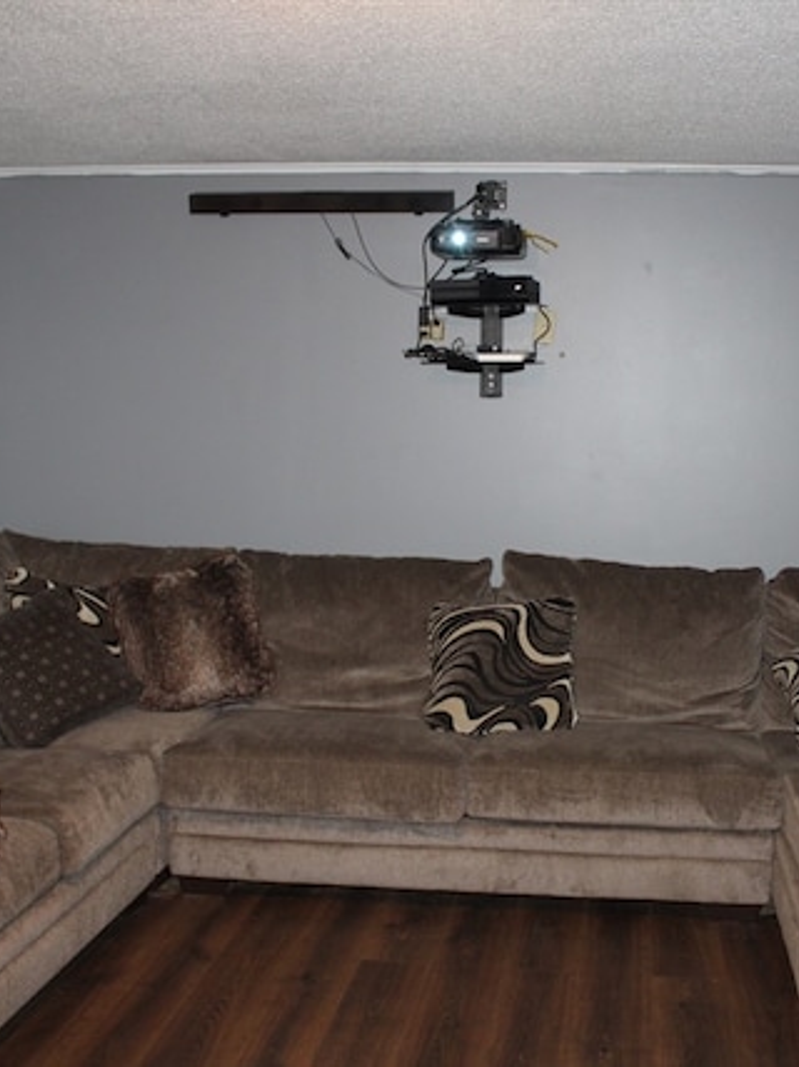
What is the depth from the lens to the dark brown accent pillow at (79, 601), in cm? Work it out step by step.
Opposite edges: (3, 579), (117, 632)
Physical size across the view: about 42.2 cm
Size in pixels = sqrt((117 - 3)^2 + (632 - 579)^2) = 126 px
Focal length: about 1170 px
Distance from the camera = focal length * physical size / size in pixels = 1170 * 42.2 / 126 = 391.9 cm
